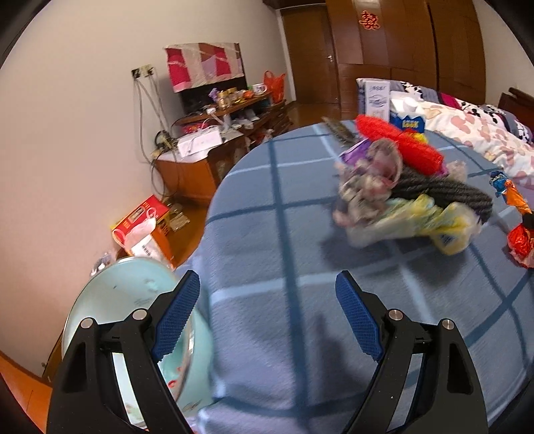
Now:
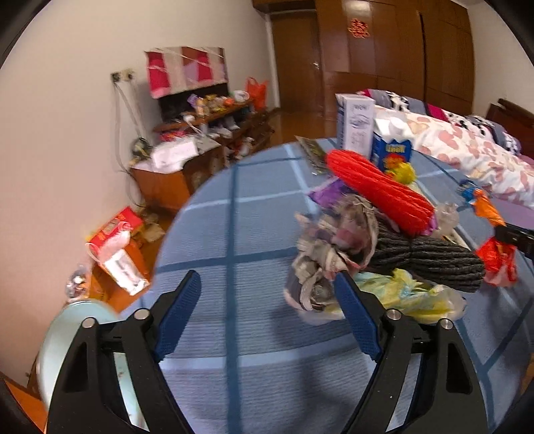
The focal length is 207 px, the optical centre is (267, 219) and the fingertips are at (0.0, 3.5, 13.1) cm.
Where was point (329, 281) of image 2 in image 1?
[370, 199]
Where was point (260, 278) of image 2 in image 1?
[306, 218]
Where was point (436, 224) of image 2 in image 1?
[447, 172]
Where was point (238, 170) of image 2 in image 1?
[274, 143]
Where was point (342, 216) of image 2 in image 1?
[373, 156]
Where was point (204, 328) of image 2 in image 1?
[262, 256]
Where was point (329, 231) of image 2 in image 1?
[364, 168]
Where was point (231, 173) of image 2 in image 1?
[268, 146]
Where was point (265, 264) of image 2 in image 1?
[309, 208]
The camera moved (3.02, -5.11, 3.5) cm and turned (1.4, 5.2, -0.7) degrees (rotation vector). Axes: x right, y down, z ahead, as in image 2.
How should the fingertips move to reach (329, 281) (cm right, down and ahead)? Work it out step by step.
In image 1: (370, 199)
Lens distortion: too large to triangulate
Estimated depth ≈ 12.3 cm
Right of the camera ≈ 3.9 cm
Down from the camera ≈ 4.0 cm
From the fingertips = (right, down, depth) − fingertips = (3.9, 4.0, 12.3) − (0.0, 3.5, 13.1) = (3.9, 0.5, -0.8) cm
Would closing now pinch that exact spot? maybe
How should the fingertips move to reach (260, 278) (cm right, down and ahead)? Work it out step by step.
In image 1: (306, 218)
Lens distortion: small
Without the rotation = (306, 218) rotated by (-1.4, -5.2, 0.7) degrees = (287, 223)
Shift in y = 223 − 278 = -55 px
Pixels from centre = 223 − 219 = 4 px
Depth = (focal length × move down − pixels from centre × move ahead) ÷ shift = (207 × (-5.11) − 4 × 3.5) ÷ (-55) = (-1057.77 − 14) ÷ (-55) = -1071.77 ÷ (-55) = 19.5 cm
Right of the camera = (x − centre x) × depth ÷ focal length = (260 − 267) × 19.5 ÷ 207 = -0.7 cm
Down from the camera = (y − centre y) × depth ÷ focal length = (278 − 219) × 19.5 ÷ 207 = 5.6 cm
From the fingertips = (right, down, depth) − fingertips = (-0.7, 5.6, 19.5) − (0.0, 3.5, 13.1) = (-0.7, 2.1, 6.4) cm
Would closing now pinch that exact spot? no
